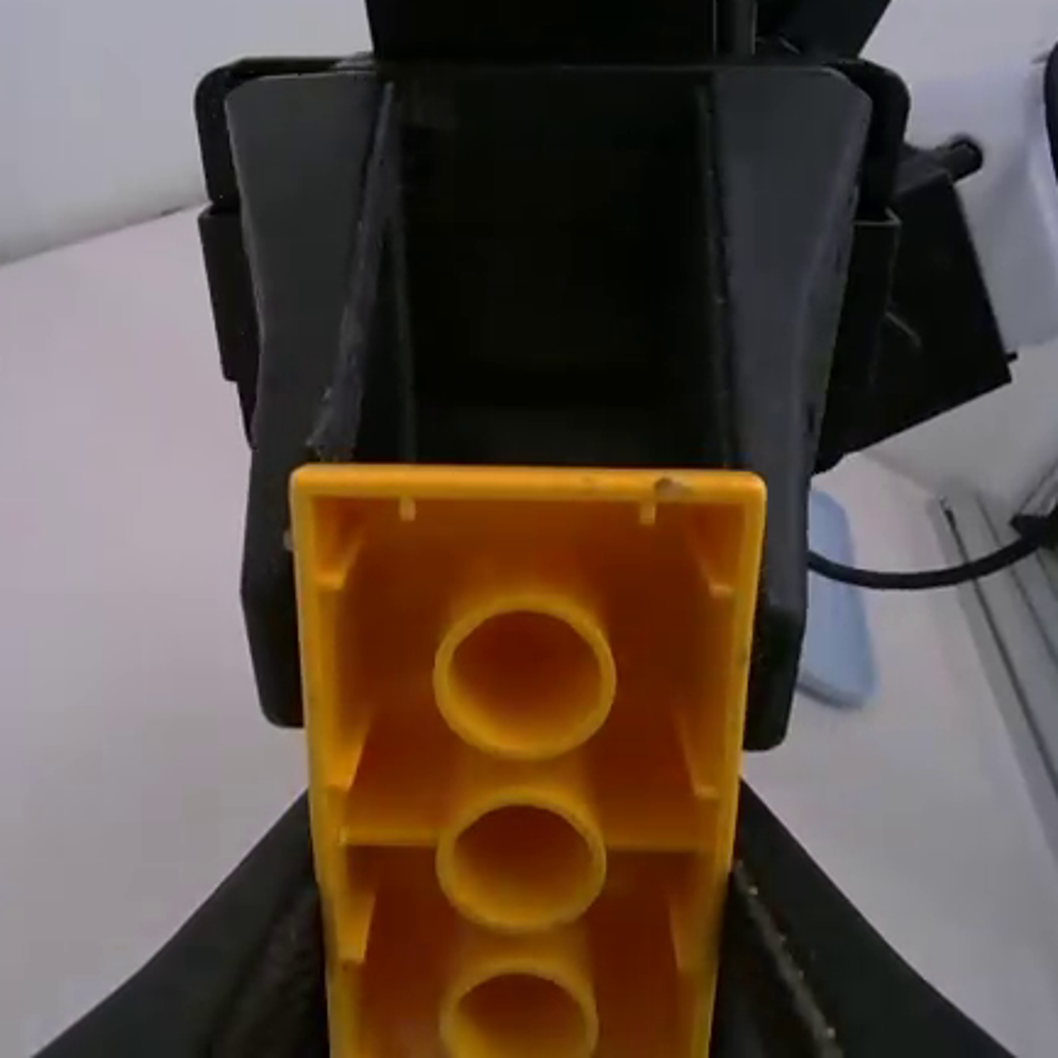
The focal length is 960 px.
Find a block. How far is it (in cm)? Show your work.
Location: (529, 763)
Edge pixels: (309, 761), (739, 761)
Size in pixels = 739 − 309 = 430 px
True size ≈ 3.3 cm
Distance = focal length × true size / size in pixels = 960 × 3.3 / 430 = 7.4 cm
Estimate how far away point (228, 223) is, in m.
0.14
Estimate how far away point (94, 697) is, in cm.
33.4
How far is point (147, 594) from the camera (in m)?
0.39
